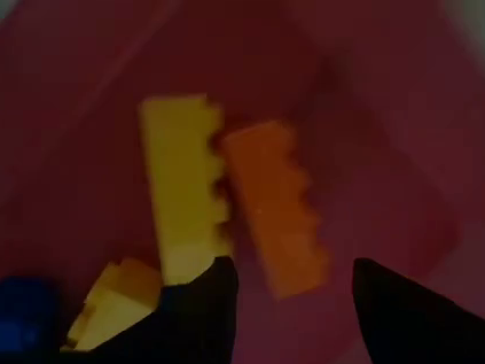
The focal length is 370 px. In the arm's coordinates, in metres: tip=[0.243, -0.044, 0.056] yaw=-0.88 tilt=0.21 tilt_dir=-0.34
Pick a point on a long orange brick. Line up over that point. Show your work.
Long orange brick: pixel (275, 207)
Going straight down, the gripper lands at: (282, 249)
Gap right in the picture: about -0.002 m
Gap up in the picture: about 0.015 m
Picture right, in the arm's axes = (cos(yaw), sin(yaw)) = (cos(-0.88), sin(-0.88)) = (0.637, -0.771)
Picture up, in the arm's axes = (-sin(yaw), cos(yaw)) = (0.771, 0.637)
Move = gap right * picture right + gap up * picture up = -0.002 * (0.637, -0.771) + 0.015 * (0.771, 0.637) = (0.010, 0.011) m
Target = tip + move = (0.243, -0.044) + (0.010, 0.011) = (0.253, -0.033) m
Distance to move = sqrt(0.010^2 + 0.011^2) = 0.015 m
Lined up to begin with (within 0.02 m)? 0.015 < 0.02, so yes
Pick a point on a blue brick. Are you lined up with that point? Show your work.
Blue brick: pixel (4, 322)
Going straight down, the gripper lands at: (282, 249)
Gap right in the picture: about -0.098 m
Gap up in the picture: about -0.024 m
Picture right, in the arm's axes = (cos(yaw), sin(yaw)) = (cos(-0.88), sin(-0.88)) = (0.637, -0.771)
Picture up, in the arm's axes = (-sin(yaw), cos(yaw)) = (0.771, 0.637)
Move = gap right * picture right + gap up * picture up = -0.098 * (0.637, -0.771) + (-0.024) * (0.771, 0.637) = (-0.081, 0.060) m
Target = tip + move = (0.243, -0.044) + (-0.081, 0.060) = (0.162, 0.016) m
Distance to move = sqrt((-0.081)^2 + 0.060^2) = 0.101 m
Lined up (within 0.02 m)? 0.101 >= 0.02, so no
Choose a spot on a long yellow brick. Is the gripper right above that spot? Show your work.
Long yellow brick: pixel (181, 183)
Going straight down, the gripper lands at: (282, 249)
Gap right in the picture: about -0.034 m
Gap up in the picture: about 0.024 m
Picture right, in the arm's axes = (cos(yaw), sin(yaw)) = (cos(-0.88), sin(-0.88)) = (0.637, -0.771)
Picture up, in the arm's axes = (-sin(yaw), cos(yaw)) = (0.771, 0.637)
Move = gap right * picture right + gap up * picture up = -0.034 * (0.637, -0.771) + 0.024 * (0.771, 0.637) = (-0.003, 0.042) m
Target = tip + move = (0.243, -0.044) + (-0.003, 0.042) = (0.240, -0.002) m
Distance to move = sqrt((-0.003)^2 + 0.042^2) = 0.042 m
Lined up (within 0.02 m)? 0.042 >= 0.02, so no
